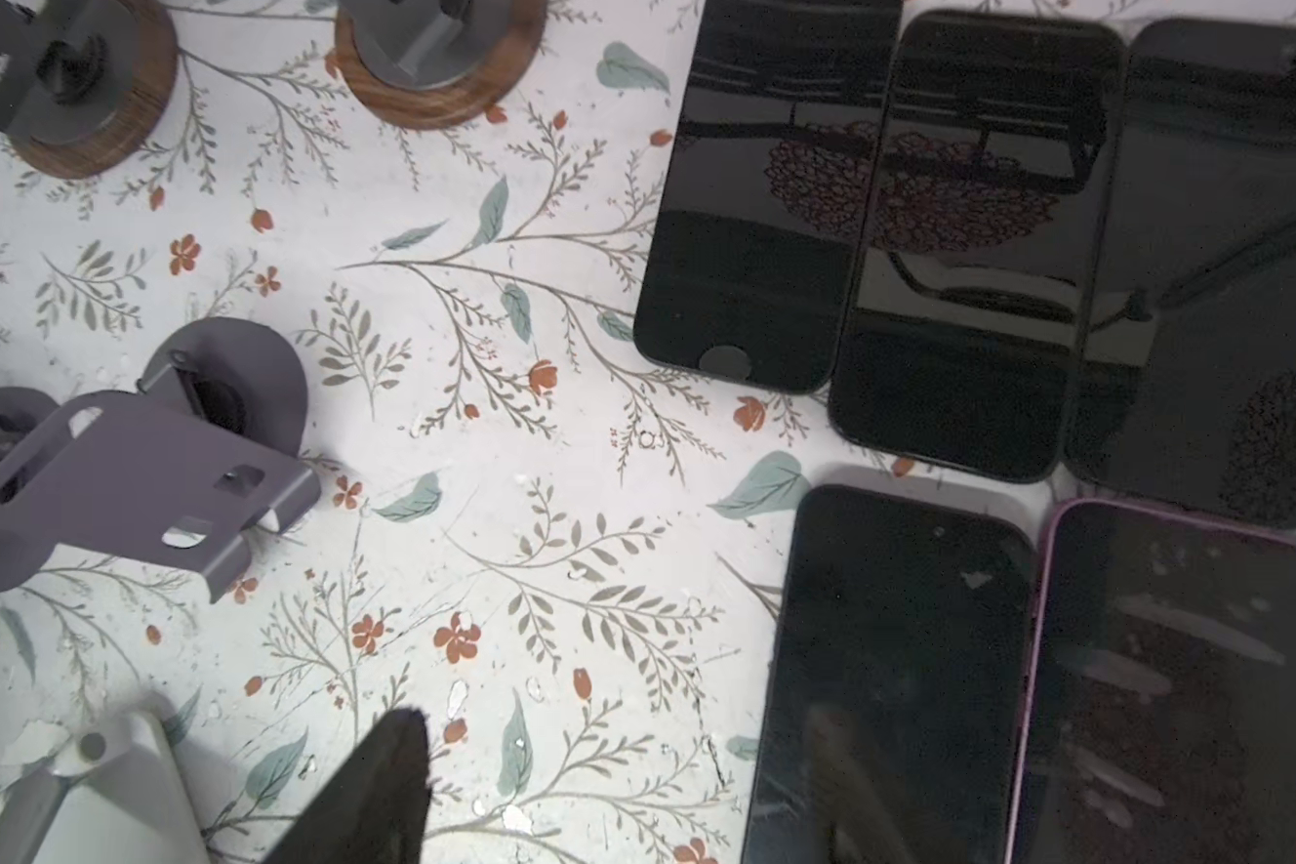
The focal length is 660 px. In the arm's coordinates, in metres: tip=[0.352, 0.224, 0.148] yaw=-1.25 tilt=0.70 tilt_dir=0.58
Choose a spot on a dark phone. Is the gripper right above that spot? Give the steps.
Dark phone: at (1166, 751)
Going straight down, the gripper lands at: (695, 615)
Offset right in the image ≈ 0.133 m
Offset up in the image ≈ -0.031 m
Image right, in the arm's axes = (cos(yaw), sin(yaw)) = (cos(-1.25), sin(-1.25)) = (0.315, -0.949)
Image up, in the arm's axes = (-sin(yaw), cos(yaw)) = (0.949, 0.315)
Move = offset right × image right + offset up × image up = 0.133 × (0.315, -0.949) + (-0.031) × (0.949, 0.315) = (0.012, -0.136) m
New position = tip + move = (0.352, 0.224) + (0.012, -0.136) = (0.364, 0.088) m
Distance to move = √(0.012² + (-0.136)²) = 0.137 m
Lined up (within 0.02 m)? 0.137 ≥ 0.02, so no
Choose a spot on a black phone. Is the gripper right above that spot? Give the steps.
Black phone: at (1205, 426)
Going straight down, the gripper lands at: (695, 615)
Offset right in the image ≈ 0.156 m
Offset up in the image ≈ 0.055 m
Image right, in the arm's axes = (cos(yaw), sin(yaw)) = (cos(-1.25), sin(-1.25)) = (0.315, -0.949)
Image up, in the arm's axes = (-sin(yaw), cos(yaw)) = (0.949, 0.315)
Move = offset right × image right + offset up × image up = 0.156 × (0.315, -0.949) + 0.055 × (0.949, 0.315) = (0.101, -0.131) m
New position = tip + move = (0.352, 0.224) + (0.101, -0.131) = (0.453, 0.093) m
Distance to move = √(0.101² + (-0.131)²) = 0.165 m
Lined up (within 0.02 m)? 0.165 ≥ 0.02, so no
